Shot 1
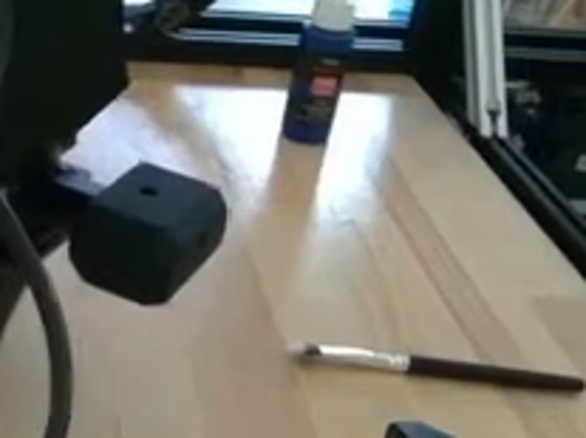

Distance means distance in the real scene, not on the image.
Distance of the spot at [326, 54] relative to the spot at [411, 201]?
107 mm.
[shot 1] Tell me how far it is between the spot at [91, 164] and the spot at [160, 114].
95 mm.
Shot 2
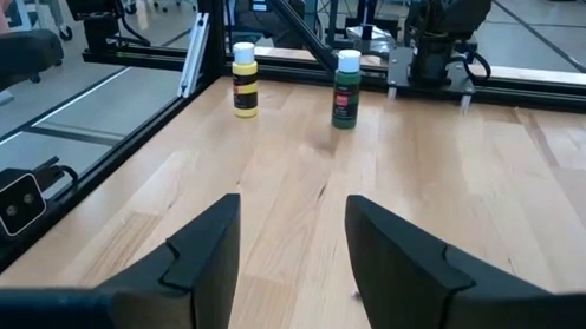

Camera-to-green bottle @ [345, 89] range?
490 mm.
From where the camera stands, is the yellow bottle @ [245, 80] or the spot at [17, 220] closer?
The spot at [17, 220].
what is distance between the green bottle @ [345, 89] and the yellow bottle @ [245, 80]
133 mm.
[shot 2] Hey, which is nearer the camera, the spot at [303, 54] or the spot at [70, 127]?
The spot at [303, 54].
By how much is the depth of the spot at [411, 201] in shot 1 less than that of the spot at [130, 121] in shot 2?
1666 mm.
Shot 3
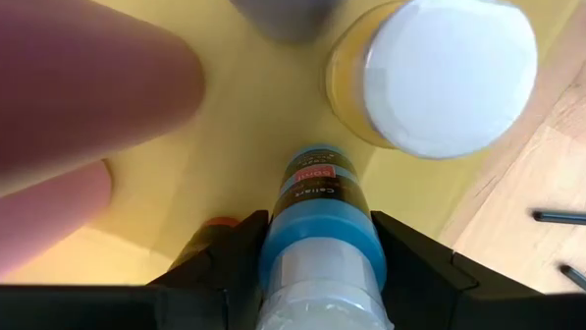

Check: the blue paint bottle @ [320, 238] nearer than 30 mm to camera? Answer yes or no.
No.
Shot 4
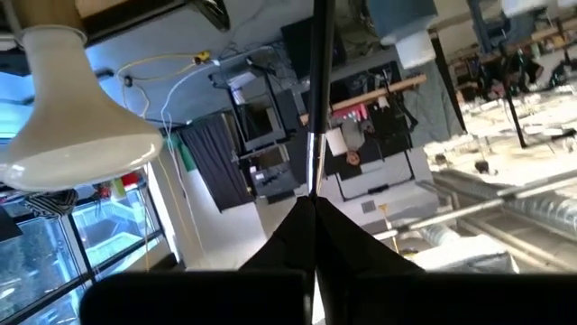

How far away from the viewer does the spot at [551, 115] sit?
3421 mm.
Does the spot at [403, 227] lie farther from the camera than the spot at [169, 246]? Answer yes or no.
No.
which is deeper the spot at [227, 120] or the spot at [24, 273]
The spot at [227, 120].
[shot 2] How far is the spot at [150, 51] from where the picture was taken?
716 mm.
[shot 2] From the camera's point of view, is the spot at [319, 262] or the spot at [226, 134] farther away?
The spot at [226, 134].
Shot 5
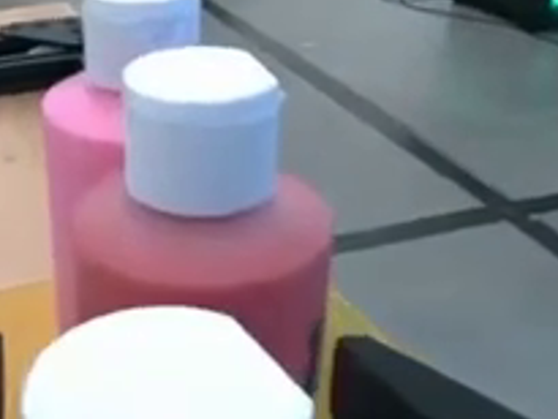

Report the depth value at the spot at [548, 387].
1660 mm.
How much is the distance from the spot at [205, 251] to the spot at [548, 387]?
1609 mm.
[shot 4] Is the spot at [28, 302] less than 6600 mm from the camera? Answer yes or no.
Yes.
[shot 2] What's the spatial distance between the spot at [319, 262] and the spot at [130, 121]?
2207 mm.
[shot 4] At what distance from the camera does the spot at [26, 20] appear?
180 mm.
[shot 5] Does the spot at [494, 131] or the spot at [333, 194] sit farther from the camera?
The spot at [494, 131].
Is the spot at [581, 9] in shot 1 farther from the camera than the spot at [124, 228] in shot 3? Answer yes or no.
Yes.
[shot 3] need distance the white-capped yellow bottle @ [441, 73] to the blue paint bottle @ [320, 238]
45 mm.
